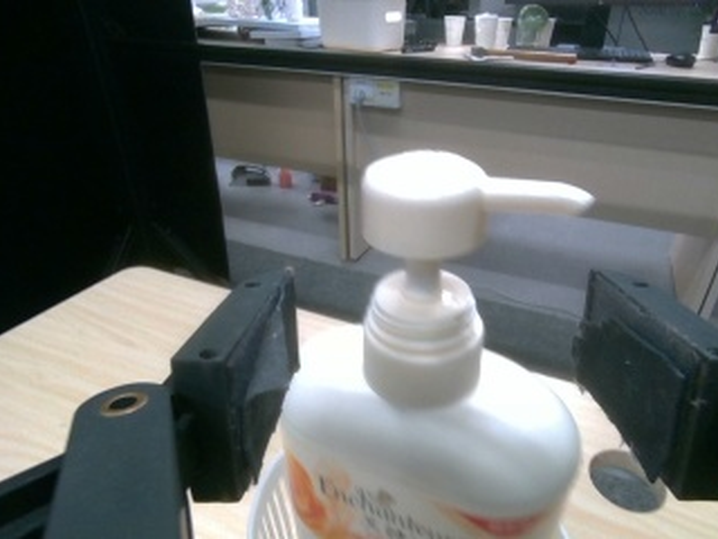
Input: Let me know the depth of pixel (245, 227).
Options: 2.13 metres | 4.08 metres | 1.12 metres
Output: 2.13 metres
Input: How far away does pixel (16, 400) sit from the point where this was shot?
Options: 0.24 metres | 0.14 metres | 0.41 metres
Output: 0.41 metres
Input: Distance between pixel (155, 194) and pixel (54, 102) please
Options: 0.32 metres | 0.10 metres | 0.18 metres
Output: 0.32 metres
